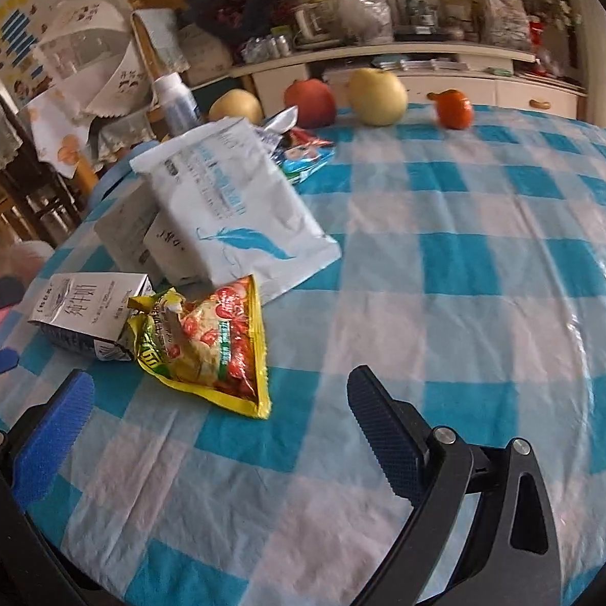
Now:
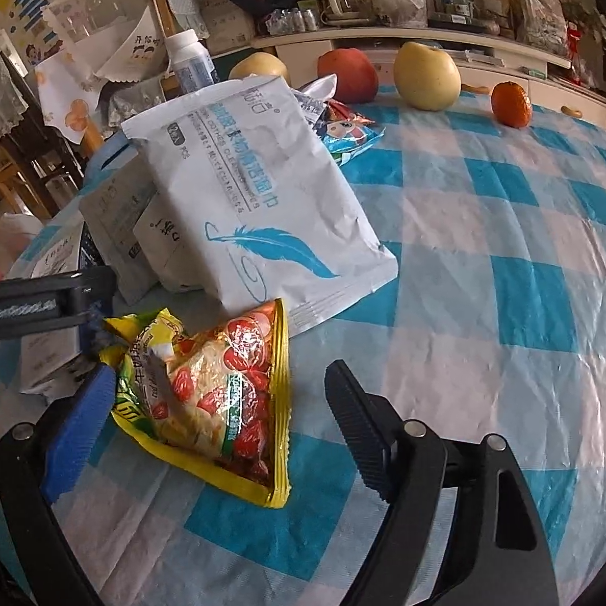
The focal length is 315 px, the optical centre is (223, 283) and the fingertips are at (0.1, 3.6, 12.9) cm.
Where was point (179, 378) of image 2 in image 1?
[187, 322]
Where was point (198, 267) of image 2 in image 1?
[193, 260]
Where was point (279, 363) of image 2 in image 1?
[254, 318]
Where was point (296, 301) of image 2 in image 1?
[264, 277]
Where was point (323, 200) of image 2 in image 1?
[277, 206]
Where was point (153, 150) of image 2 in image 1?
[155, 180]
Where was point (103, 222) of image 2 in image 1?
[116, 238]
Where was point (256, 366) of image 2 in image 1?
[238, 317]
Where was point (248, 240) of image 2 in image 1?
[227, 237]
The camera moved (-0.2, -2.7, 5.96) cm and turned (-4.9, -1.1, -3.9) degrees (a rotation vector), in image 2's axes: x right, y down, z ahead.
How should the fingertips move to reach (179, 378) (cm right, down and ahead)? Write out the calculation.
Same point in image 1: (187, 322)
Lens distortion: small
Without the rotation = (187, 322) rotated by (4.9, 1.1, 3.9) degrees = (192, 293)
Parallax in y = 293 - 378 = -85 px
Pixels from centre = 293 - 283 = 10 px
Depth = (focal length · move down - pixels from centre · move ahead) / parallax = (315 · (-2.7) - 10 · 5.96) / (-85) = (-850.5 - 59.6) / (-85) = -910.1 / (-85) = 10.7 cm
Right of the camera = (x - centre x) · depth / focal length = (179 - 223) · 10.7 / 315 = -1.5 cm
Down from the camera = (y - centre y) · depth / focal length = (378 - 283) · 10.7 / 315 = 3.2 cm
Offset = (right, down, depth) - fingertips = (-1.5, 3.2, 10.7) - (0.1, 3.6, 12.9) = (-1.6, -0.4, -2.2) cm
If I closed now, would that point be between the fingertips? yes
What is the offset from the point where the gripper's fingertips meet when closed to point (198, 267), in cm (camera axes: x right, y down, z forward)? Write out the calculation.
Same point in image 1: (193, 260)
Lens distortion: small
Without the rotation = (193, 260) rotated by (4.9, 1.1, 3.9) degrees = (201, 231)
Parallax in y = 231 - 267 = -36 px
Pixels from centre = 231 - 283 = -52 px
Depth = (focal length · move down - pixels from centre · move ahead) / parallax = (315 · (-2.7) - (-52) · 5.96) / (-36) = (-850.5 - (-309.92)) / (-36) = -540.58 / (-36) = 15.0 cm
Right of the camera = (x - centre x) · depth / focal length = (198 - 223) · 15.0 / 315 = -1.2 cm
Down from the camera = (y - centre y) · depth / focal length = (267 - 283) · 15.0 / 315 = -0.8 cm
Offset = (right, down, depth) - fingertips = (-1.2, -0.8, 15.0) - (0.1, 3.6, 12.9) = (-1.3, -4.4, 2.1) cm
If I closed now, would that point be between the fingertips? no
